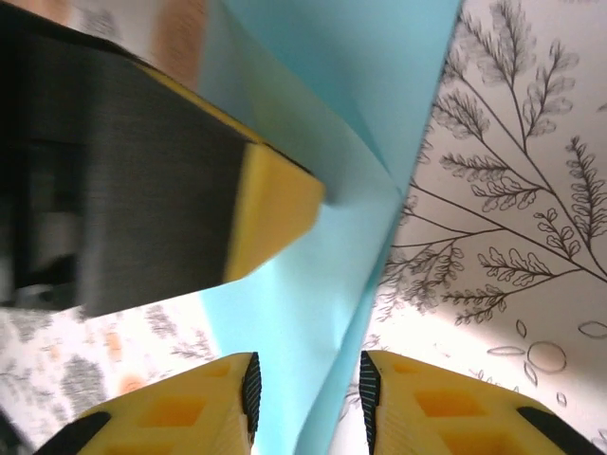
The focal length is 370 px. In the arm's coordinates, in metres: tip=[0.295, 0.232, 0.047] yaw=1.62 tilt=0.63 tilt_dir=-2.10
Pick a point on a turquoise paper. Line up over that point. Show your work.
Turquoise paper: at (334, 80)
Going straight down, the gripper lands at: (369, 320)
Offset right in the image ≈ -0.012 m
Offset up in the image ≈ 0.081 m
Image right, in the arm's axes = (cos(yaw), sin(yaw)) = (cos(1.62), sin(1.62)) = (-0.049, 0.999)
Image up, in the arm's axes = (-sin(yaw), cos(yaw)) = (-0.999, -0.049)
Move = offset right × image right + offset up × image up = -0.012 × (-0.049, 0.999) + 0.081 × (-0.999, -0.049) = (-0.080, -0.016) m
New position = tip + move = (0.295, 0.232) + (-0.080, -0.016) = (0.215, 0.216) m
Distance to move = √((-0.080)² + (-0.016)²) = 0.082 m
Lined up to begin with (within 0.02 m)? 0.082 ≥ 0.02, so no
